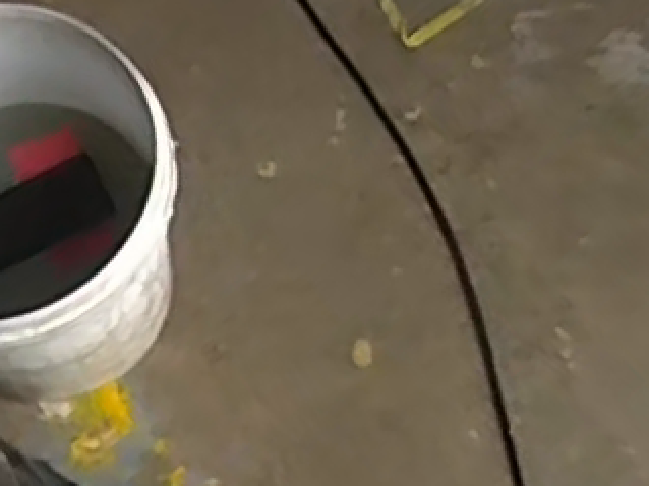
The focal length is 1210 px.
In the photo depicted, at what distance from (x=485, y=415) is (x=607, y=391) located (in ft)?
0.559

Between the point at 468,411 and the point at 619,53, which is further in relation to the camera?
the point at 619,53

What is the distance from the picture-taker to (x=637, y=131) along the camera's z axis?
5.124ft

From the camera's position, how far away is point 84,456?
1354 mm

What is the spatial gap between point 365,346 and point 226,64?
41.5 centimetres

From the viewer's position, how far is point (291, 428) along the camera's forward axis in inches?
53.65

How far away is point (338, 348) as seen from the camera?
55.27 inches

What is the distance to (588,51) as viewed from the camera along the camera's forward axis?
1.559 meters

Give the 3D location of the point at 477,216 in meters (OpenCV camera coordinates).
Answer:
(0.187, -0.033, 1.480)

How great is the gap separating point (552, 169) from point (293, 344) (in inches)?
15.84

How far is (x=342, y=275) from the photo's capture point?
142.9 cm

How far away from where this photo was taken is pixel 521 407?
142.2 centimetres

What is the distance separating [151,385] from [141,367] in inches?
0.93

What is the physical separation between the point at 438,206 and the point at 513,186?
0.347ft

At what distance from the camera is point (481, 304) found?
145.5 centimetres

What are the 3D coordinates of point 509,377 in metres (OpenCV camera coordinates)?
(0.218, 0.157, 1.434)

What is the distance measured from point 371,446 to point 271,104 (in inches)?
17.55

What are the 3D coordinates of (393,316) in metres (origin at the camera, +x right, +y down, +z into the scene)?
(0.081, 0.086, 1.424)

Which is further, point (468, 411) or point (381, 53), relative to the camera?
point (381, 53)

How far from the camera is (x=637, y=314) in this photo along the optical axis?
148.8 centimetres
